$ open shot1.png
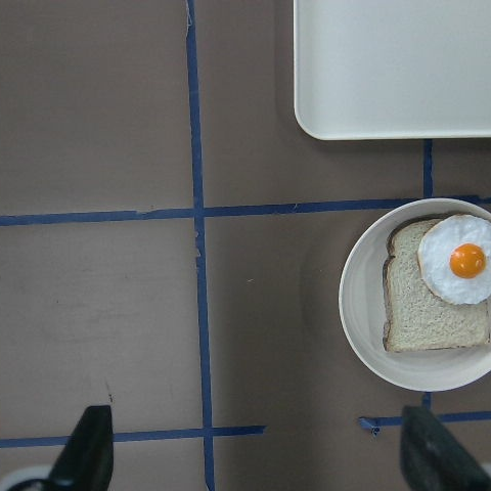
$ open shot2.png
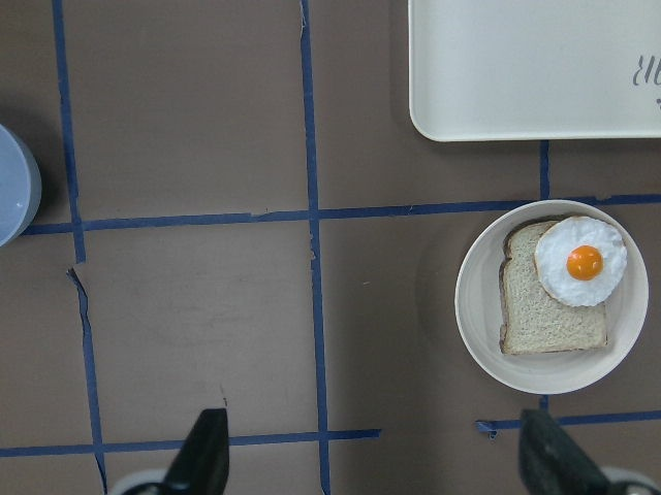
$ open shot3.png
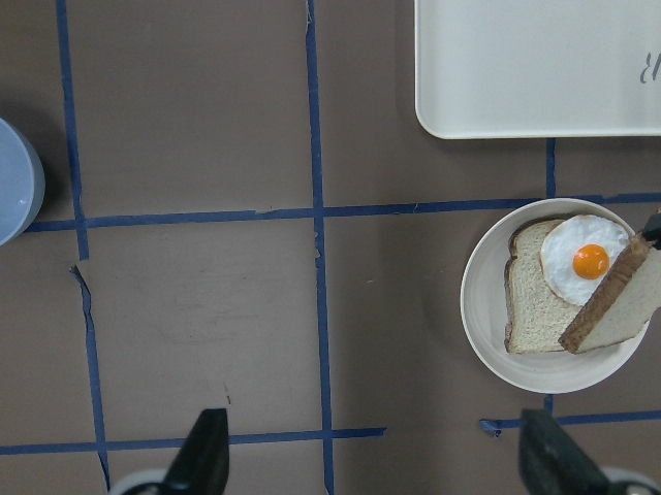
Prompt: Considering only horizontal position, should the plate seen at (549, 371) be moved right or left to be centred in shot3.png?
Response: left

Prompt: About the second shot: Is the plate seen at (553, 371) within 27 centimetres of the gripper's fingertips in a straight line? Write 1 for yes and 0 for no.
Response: 0

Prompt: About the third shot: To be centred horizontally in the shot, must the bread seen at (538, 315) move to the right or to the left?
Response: left

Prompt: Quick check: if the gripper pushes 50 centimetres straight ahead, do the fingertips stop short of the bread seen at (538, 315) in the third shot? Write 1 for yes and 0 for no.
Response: 0

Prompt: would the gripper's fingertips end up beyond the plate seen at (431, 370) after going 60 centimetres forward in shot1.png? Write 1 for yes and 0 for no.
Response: 1

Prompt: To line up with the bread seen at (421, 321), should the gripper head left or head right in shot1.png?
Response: right

